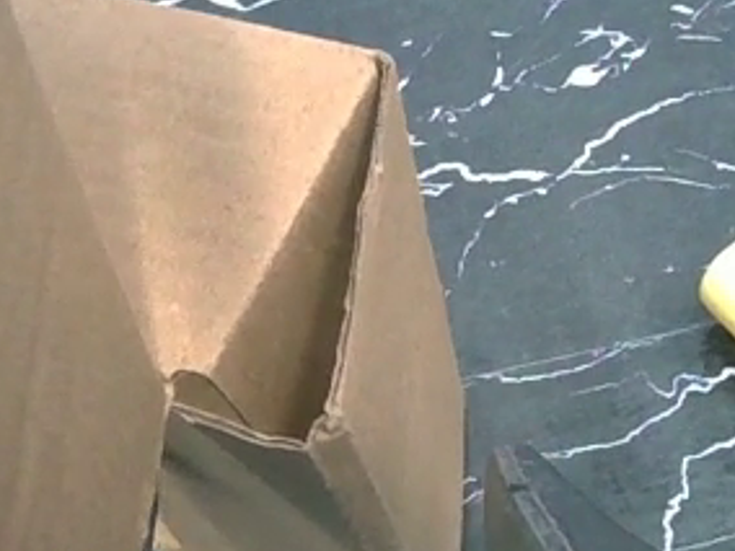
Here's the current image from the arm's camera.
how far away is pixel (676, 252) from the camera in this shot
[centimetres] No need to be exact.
22 cm
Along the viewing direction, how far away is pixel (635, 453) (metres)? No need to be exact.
0.20 m
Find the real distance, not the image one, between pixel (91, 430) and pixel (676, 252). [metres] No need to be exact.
0.15 m
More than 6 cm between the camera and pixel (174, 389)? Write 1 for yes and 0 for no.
1
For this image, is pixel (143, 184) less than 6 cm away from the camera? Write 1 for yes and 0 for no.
0
